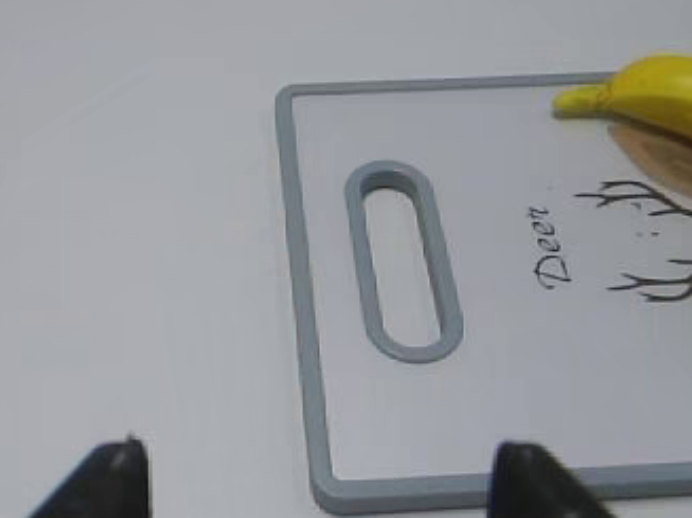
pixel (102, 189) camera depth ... 0.48 m.
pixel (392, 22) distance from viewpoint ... 0.57 m.
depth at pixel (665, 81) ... 0.50 m.
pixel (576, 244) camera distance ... 0.46 m.
